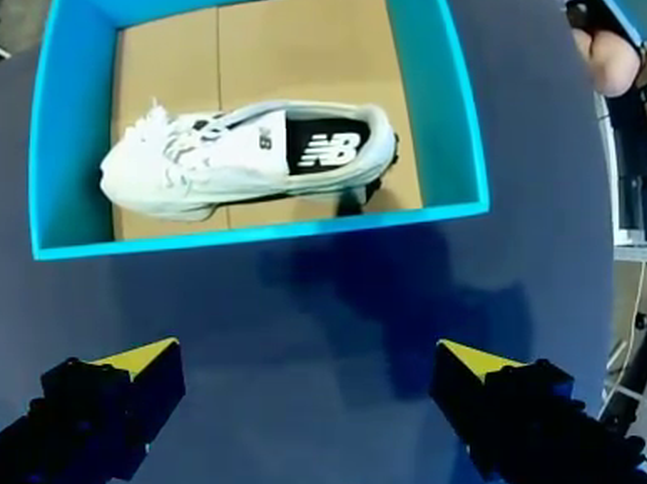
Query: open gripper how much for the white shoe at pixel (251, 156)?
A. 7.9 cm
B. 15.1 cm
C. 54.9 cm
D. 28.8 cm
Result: A. 7.9 cm
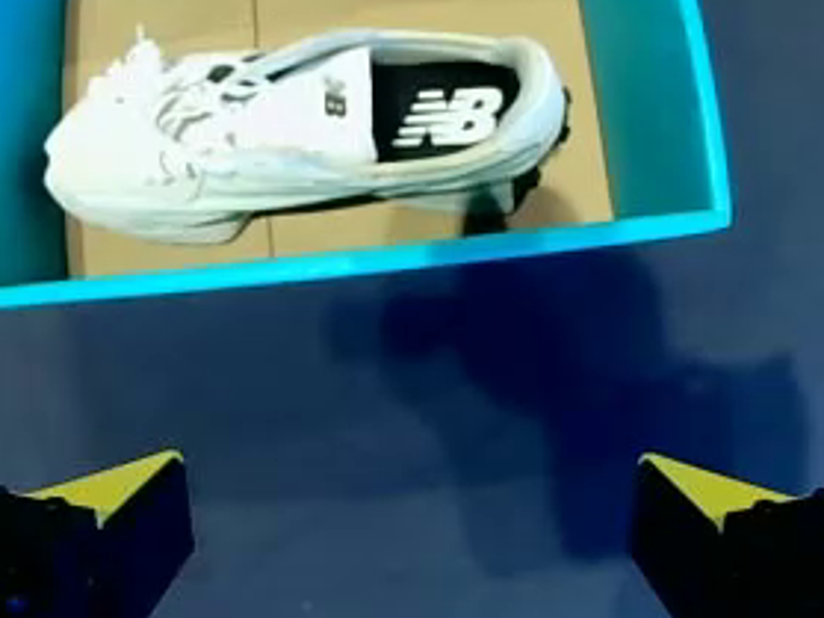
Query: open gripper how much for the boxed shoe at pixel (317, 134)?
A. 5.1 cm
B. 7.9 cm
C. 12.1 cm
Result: B. 7.9 cm
